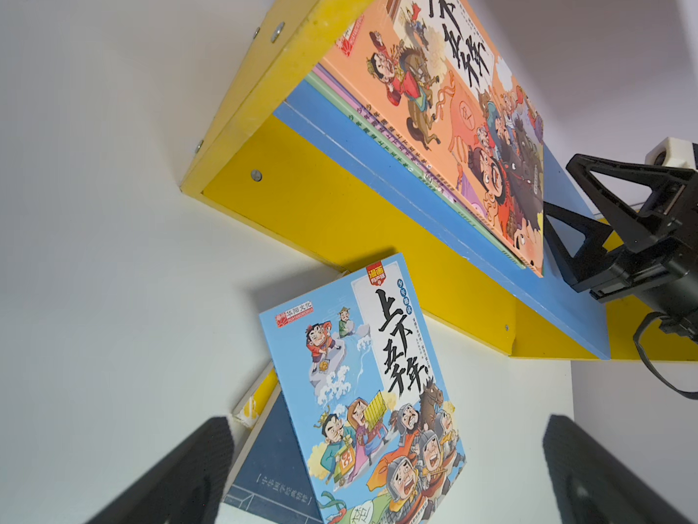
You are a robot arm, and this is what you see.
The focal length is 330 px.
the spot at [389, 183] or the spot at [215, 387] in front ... The spot at [389, 183]
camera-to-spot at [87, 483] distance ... 21 cm
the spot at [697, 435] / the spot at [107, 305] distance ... 85 cm
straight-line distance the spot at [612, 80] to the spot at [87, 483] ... 73 cm
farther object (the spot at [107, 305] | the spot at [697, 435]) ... The spot at [697, 435]
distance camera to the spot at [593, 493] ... 7 cm
